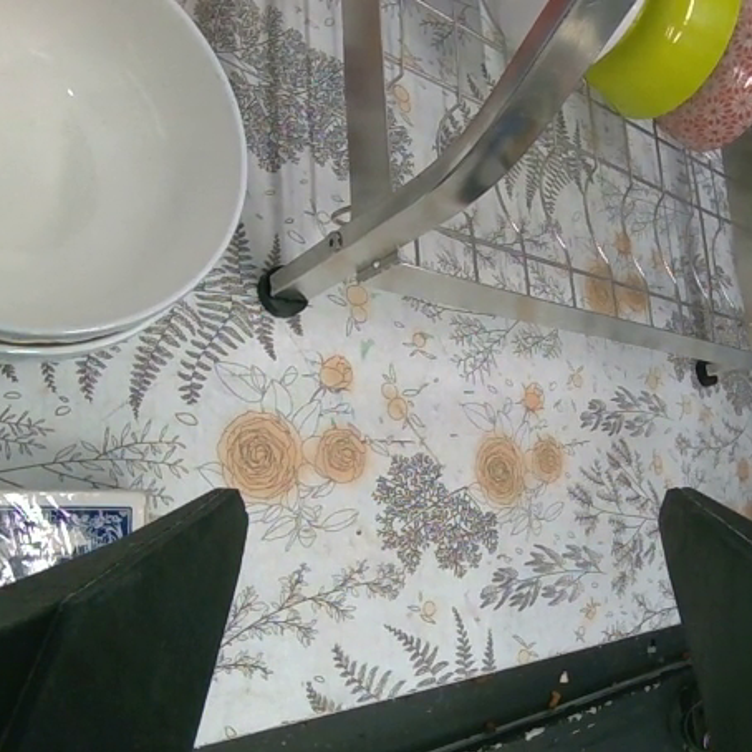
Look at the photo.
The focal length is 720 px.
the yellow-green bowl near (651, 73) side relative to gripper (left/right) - right
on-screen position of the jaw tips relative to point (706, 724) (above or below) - above
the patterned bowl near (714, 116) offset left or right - right by 6.4 inches
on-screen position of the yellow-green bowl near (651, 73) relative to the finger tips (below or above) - above
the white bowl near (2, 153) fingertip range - 7.6 inches
